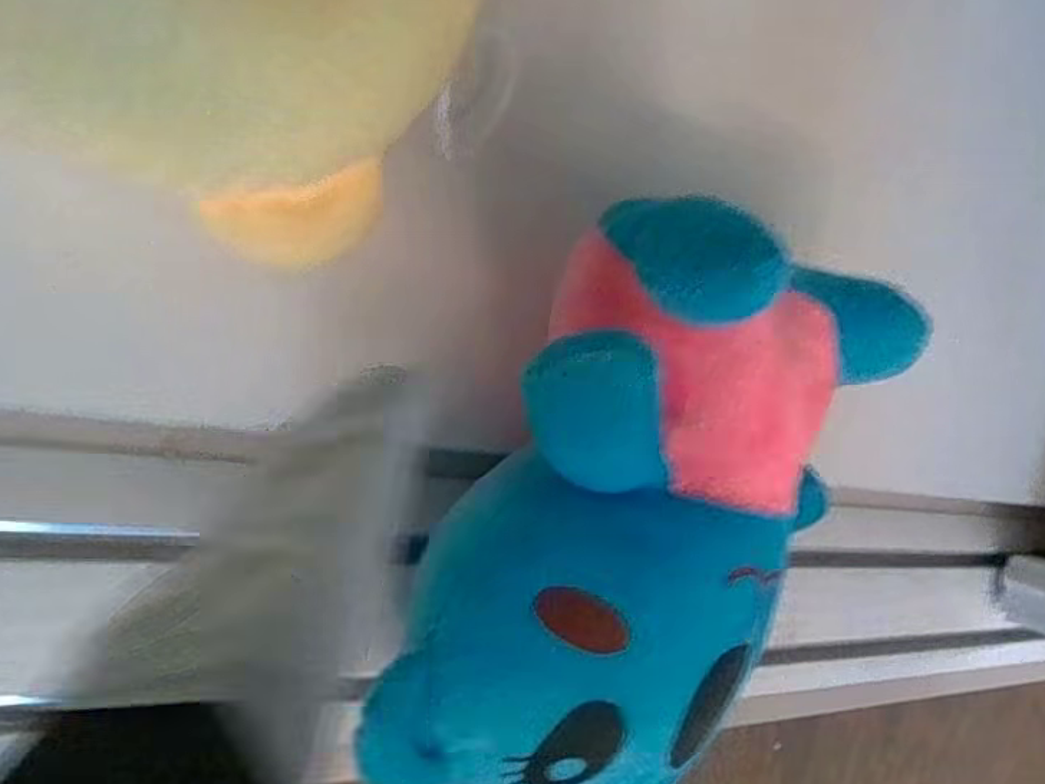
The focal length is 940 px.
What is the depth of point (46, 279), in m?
0.197
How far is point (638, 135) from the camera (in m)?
0.293
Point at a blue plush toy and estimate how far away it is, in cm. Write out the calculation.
Position in the image: (605, 562)
Endpoints: (496, 468), (772, 610)
Apparent size = sqrt((772 - 496)**2 + (610 - 468)**2) = 310 px
Physical size ~ 8.1 cm
Depth = focal length * physical size / apparent size = 940 * 8.1 / 310 = 24.6 cm
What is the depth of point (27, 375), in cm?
19.8
